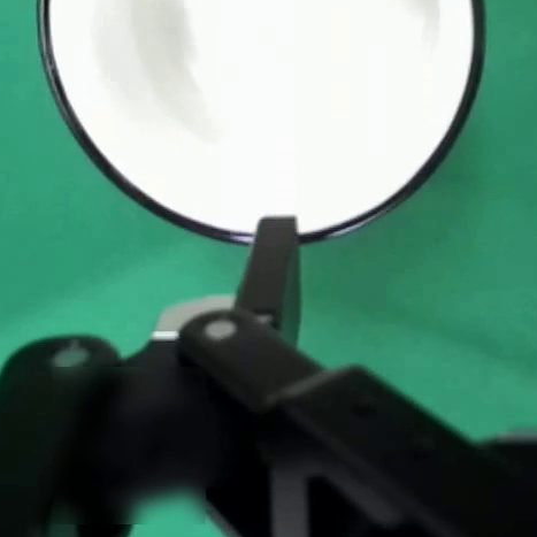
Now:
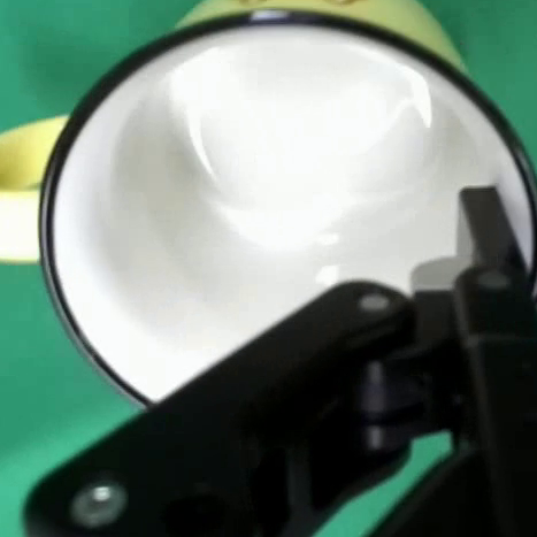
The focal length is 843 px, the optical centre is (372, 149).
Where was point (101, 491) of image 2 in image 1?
on the gripper
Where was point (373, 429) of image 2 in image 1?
on the gripper
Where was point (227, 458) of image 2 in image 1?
on the gripper
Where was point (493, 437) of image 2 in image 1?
on the gripper
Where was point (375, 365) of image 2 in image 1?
on the gripper
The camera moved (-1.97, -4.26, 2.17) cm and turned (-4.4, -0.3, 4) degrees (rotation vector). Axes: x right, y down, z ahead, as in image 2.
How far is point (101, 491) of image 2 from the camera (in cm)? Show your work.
In image 1: it moves with the camera, so can't triangulate
Depth by eye ≈ 8.5 cm
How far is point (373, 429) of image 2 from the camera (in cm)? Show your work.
In image 1: it moves with the camera, so can't triangulate
Depth by eye ≈ 12.1 cm
